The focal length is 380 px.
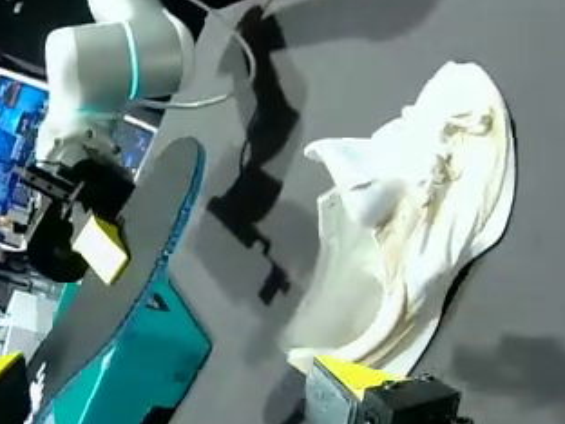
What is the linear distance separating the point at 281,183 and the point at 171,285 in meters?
0.289

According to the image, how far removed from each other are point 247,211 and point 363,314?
0.319m

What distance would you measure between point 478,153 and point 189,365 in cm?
44.6

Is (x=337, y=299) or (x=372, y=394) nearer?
(x=372, y=394)

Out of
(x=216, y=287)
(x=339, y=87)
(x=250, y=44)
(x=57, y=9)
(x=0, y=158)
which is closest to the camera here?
(x=339, y=87)

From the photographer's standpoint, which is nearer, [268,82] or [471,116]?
[471,116]

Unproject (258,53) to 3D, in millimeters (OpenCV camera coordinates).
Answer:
(-35, -298, 683)

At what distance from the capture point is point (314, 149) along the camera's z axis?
0.243 metres

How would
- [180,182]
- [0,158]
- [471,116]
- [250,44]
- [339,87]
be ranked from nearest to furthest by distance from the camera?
[180,182], [471,116], [339,87], [250,44], [0,158]

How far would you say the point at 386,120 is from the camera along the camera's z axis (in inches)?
16.25

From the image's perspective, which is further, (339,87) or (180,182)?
(339,87)

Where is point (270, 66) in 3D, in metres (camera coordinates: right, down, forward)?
(-0.011, -0.251, 0.634)

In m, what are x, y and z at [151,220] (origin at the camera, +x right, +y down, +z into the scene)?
(-0.071, 0.004, 0.199)

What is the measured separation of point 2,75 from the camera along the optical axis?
3870 millimetres

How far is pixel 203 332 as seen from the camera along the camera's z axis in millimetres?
535

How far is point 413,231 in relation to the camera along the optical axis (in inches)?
9.75

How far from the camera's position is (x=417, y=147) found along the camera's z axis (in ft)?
0.861

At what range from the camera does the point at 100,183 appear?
27.4 cm

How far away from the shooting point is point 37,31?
6.104ft

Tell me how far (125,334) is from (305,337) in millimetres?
253

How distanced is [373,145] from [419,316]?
0.131 metres

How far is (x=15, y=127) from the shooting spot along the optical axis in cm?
416.0

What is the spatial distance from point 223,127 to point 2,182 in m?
5.120
